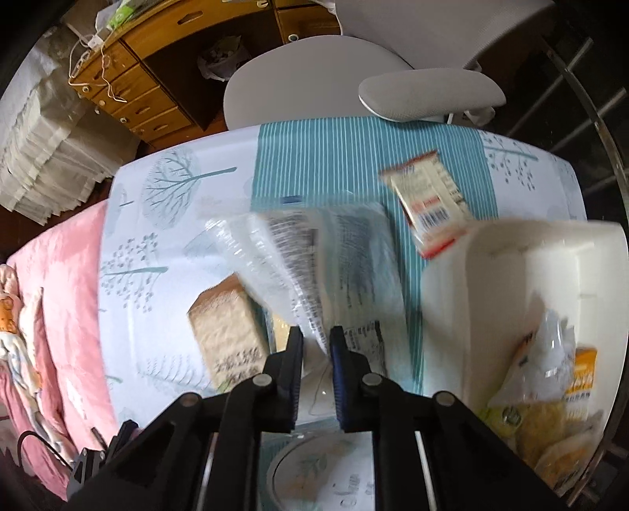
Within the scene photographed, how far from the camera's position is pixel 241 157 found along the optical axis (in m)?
0.22

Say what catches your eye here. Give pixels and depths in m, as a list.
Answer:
- grey chair [315,79]: 0.428 m
- white bin [511,275]: 0.178 m

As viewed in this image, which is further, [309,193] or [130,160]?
[130,160]

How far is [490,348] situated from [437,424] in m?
0.17

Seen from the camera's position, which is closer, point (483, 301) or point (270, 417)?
point (270, 417)

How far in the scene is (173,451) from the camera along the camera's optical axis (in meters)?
0.04

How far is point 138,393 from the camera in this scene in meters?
0.21

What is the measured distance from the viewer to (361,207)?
180mm

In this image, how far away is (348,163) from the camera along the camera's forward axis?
206 mm

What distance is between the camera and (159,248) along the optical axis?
0.732 ft

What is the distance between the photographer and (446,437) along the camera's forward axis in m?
0.05

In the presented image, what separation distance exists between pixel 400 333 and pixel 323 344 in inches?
3.52

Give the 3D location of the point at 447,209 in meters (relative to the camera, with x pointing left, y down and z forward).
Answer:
(-0.114, -0.053, 0.180)

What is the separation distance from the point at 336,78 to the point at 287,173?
1.371 ft

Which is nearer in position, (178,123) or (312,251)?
(312,251)

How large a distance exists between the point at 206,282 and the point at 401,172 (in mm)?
204

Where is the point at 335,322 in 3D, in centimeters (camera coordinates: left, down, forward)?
(-1.1, 2.8, 12.9)

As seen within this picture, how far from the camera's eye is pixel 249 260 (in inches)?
5.07
